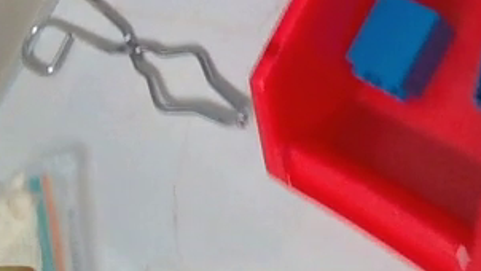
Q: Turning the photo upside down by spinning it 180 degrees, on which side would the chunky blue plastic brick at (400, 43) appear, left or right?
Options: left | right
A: left
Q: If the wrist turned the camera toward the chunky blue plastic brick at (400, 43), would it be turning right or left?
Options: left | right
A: right
